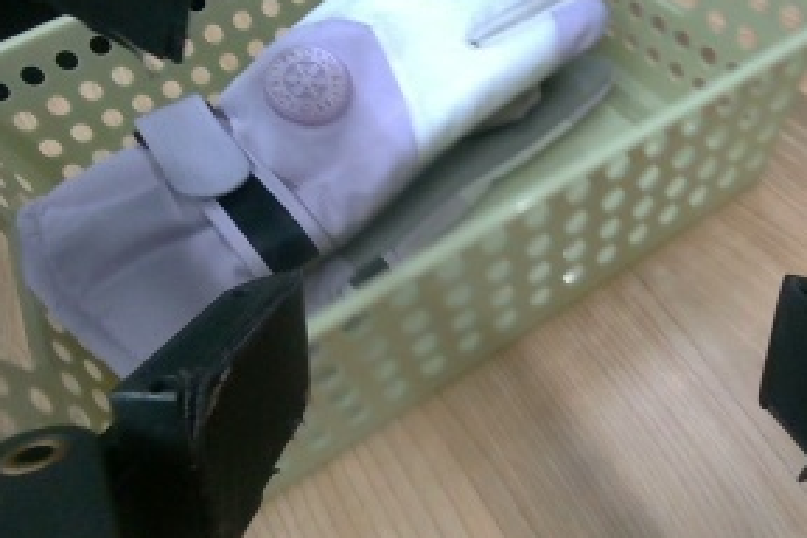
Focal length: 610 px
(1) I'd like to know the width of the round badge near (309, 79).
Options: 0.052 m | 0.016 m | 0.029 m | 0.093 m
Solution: 0.029 m
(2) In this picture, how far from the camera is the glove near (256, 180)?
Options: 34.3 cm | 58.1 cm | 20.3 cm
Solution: 20.3 cm
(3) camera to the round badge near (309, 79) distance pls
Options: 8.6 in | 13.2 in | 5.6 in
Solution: 8.6 in
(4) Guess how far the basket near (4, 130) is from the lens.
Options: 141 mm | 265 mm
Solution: 265 mm
